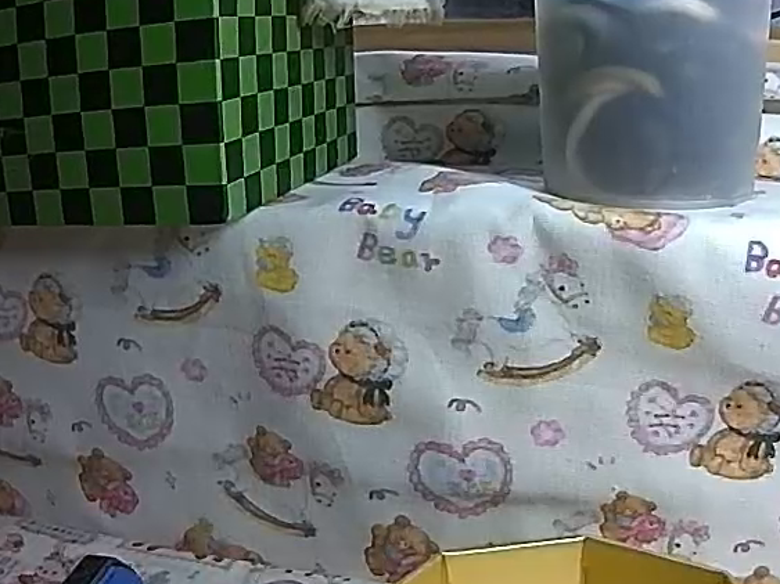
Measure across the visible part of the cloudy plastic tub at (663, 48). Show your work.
Actual size: about 7.7 cm
Endpoints: (536, 45), (765, 51)
Apparent size = sqrt((765 - 536)^2 + (51 - 45)^2) = 229 px
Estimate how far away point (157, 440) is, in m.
0.311
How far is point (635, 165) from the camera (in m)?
0.272
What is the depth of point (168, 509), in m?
0.323
